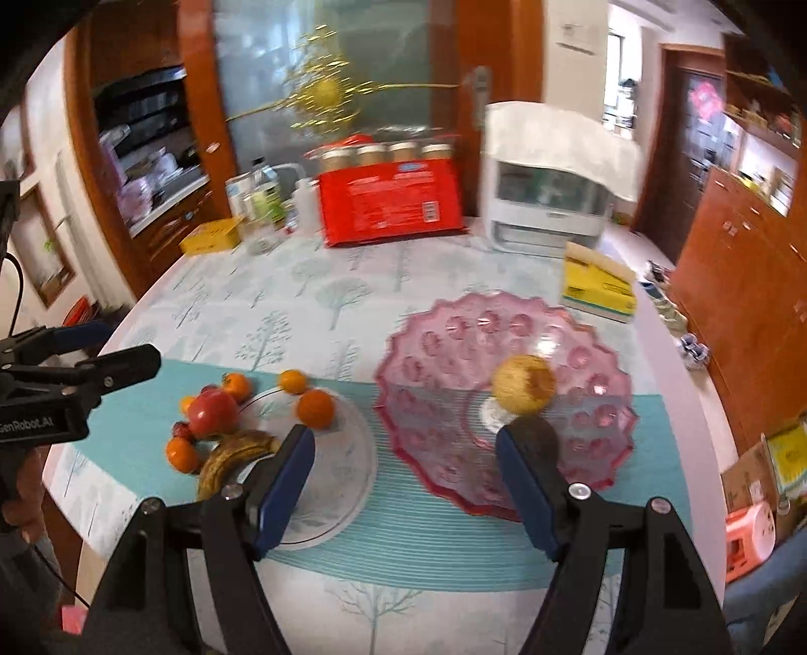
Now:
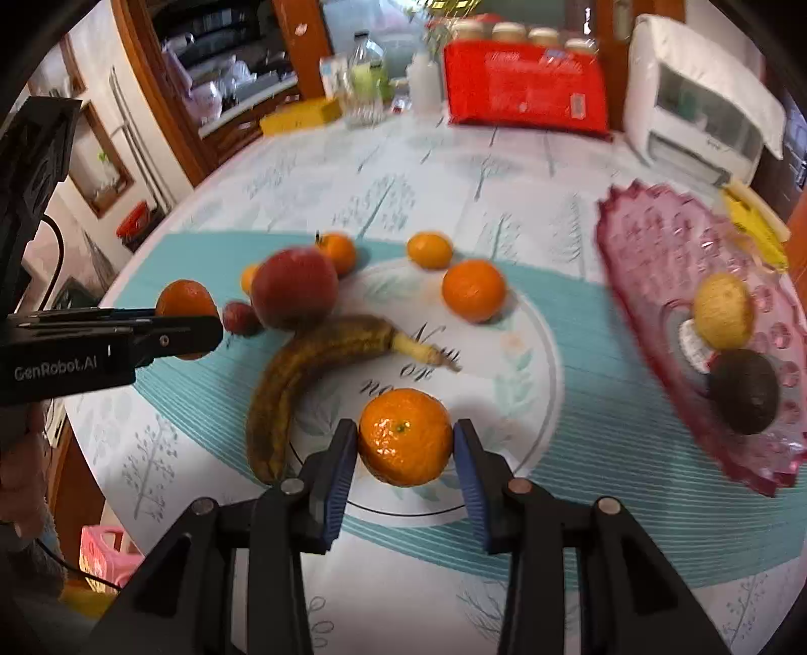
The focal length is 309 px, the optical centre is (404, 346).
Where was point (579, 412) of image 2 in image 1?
[388, 478]
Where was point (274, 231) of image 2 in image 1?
[197, 362]
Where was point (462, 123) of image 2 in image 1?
[334, 247]
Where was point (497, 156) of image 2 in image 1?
[356, 280]
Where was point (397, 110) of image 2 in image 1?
[289, 231]
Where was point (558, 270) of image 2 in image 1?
hidden
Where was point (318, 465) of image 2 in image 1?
on the gripper
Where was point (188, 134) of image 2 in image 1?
[122, 234]
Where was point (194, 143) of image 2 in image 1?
[127, 243]
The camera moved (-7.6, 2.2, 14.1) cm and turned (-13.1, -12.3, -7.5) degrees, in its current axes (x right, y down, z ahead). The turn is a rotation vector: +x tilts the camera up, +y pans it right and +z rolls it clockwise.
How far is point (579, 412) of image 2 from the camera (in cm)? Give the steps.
In image 1: (388, 478)
Lens distortion: too large to triangulate
Depth ≈ 17.2 cm
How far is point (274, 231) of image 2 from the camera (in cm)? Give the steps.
In image 1: (197, 362)
Lens distortion: too large to triangulate
Depth ≈ 31.4 cm
